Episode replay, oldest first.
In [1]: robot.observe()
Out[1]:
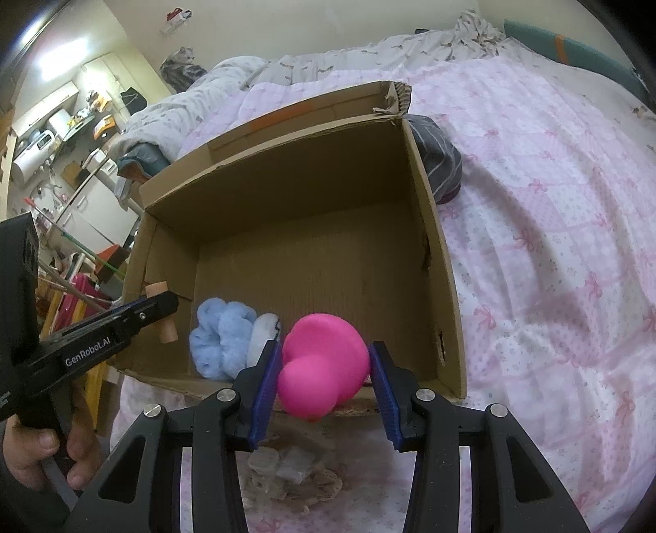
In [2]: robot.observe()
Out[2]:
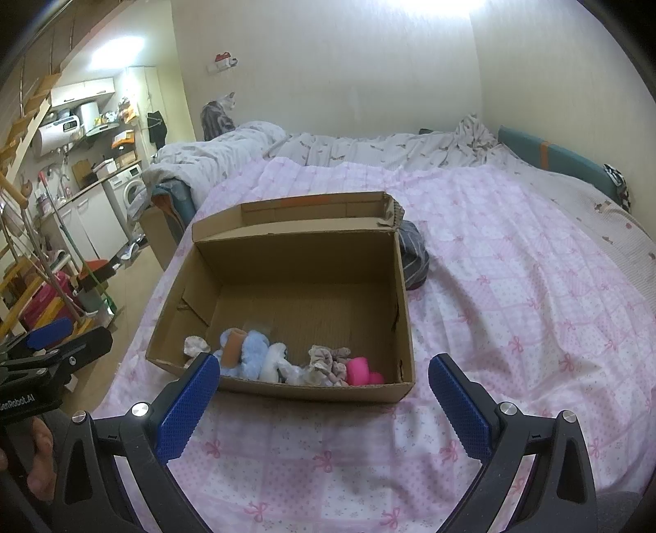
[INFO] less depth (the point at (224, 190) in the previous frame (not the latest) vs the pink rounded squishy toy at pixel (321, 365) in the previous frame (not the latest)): The pink rounded squishy toy at pixel (321, 365) in the previous frame (not the latest)
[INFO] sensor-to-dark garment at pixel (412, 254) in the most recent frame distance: 358 millimetres
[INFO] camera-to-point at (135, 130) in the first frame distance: 396 millimetres
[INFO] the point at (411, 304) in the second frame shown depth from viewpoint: 371 millimetres
